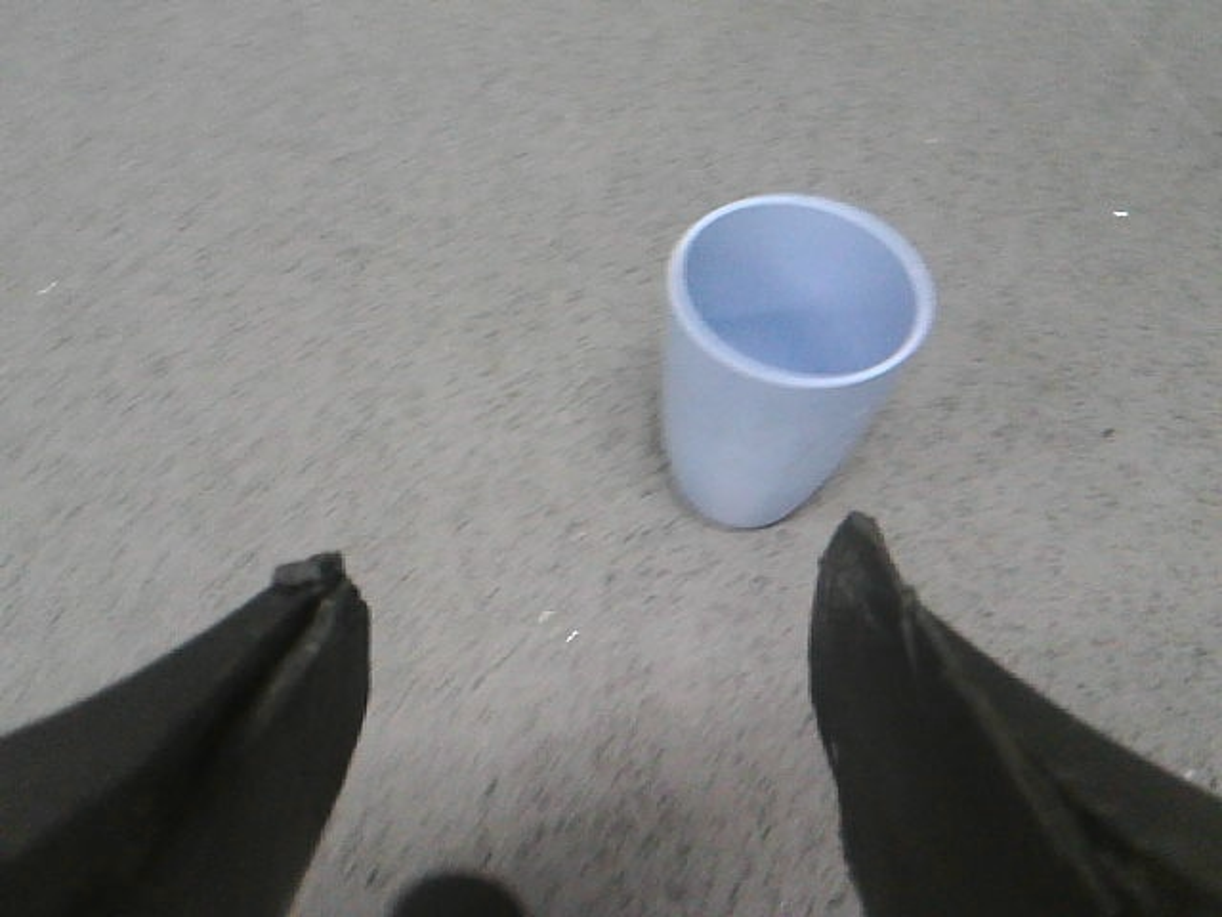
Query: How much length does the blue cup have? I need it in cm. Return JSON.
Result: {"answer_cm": 11.7}
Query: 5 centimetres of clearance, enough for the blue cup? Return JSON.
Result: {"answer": false}
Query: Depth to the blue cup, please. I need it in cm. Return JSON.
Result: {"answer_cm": 33.1}
